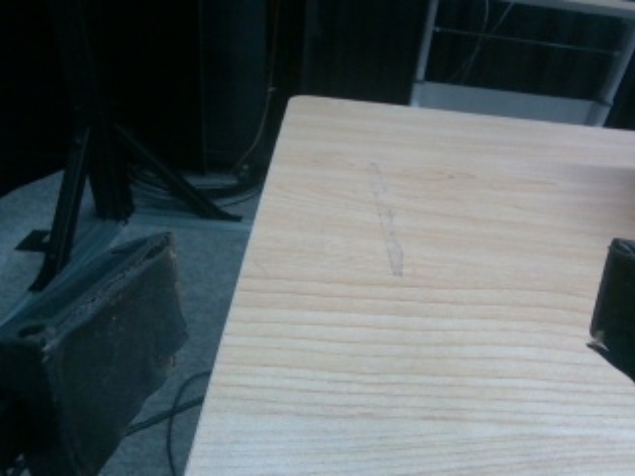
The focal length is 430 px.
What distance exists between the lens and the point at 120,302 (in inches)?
2.87

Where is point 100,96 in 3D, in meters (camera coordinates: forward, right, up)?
(0.896, -0.436, 0.286)

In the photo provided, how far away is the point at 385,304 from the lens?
20.6 cm

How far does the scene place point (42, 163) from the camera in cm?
125.8

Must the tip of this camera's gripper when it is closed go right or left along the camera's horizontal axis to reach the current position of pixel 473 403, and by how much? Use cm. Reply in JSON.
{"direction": "right", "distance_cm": 4.2}

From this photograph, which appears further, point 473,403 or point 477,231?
point 477,231

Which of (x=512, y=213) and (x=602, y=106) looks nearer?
(x=512, y=213)

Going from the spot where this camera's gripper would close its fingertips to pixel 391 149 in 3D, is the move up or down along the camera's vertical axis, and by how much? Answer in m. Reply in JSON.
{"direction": "up", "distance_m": 0.083}

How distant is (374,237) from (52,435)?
205 millimetres

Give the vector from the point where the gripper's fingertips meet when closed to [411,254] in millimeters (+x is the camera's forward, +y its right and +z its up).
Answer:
(129, 36, -2)

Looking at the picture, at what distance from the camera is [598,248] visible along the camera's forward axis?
25.9 cm

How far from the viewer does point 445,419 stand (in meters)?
0.155

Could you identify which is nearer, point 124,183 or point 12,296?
point 12,296

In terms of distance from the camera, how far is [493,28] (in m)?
1.229

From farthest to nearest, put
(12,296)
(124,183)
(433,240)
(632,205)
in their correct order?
(124,183)
(12,296)
(632,205)
(433,240)

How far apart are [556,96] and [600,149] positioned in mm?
1076

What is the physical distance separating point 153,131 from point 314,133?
101.3 centimetres

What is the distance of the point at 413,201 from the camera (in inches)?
11.52

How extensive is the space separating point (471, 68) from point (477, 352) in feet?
4.281

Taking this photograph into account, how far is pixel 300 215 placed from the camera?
267 mm

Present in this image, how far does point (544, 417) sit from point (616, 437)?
0.084ft

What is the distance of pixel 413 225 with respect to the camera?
10.50 inches

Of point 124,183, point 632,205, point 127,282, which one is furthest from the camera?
point 124,183

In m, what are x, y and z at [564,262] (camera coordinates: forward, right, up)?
(0.244, 0.146, -0.015)

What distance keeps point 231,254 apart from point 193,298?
17.5cm

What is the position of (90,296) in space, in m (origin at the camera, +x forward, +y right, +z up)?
(0.069, -0.035, -0.009)

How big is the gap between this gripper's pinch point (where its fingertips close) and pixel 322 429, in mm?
71
